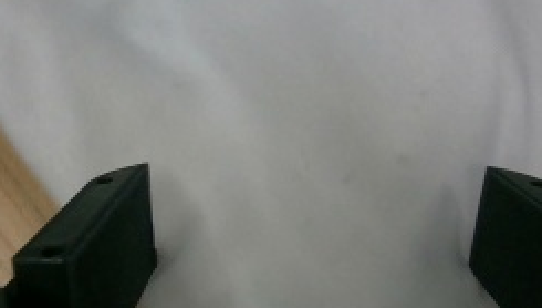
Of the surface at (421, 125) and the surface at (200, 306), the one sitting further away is the surface at (421, 125).
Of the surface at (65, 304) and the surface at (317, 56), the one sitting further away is the surface at (317, 56).
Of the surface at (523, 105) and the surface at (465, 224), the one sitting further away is the surface at (523, 105).
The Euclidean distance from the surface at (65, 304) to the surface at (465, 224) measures 7.6 cm.
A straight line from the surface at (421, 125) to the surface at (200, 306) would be 6.8 cm long.
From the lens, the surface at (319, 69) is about 13.2 cm away.
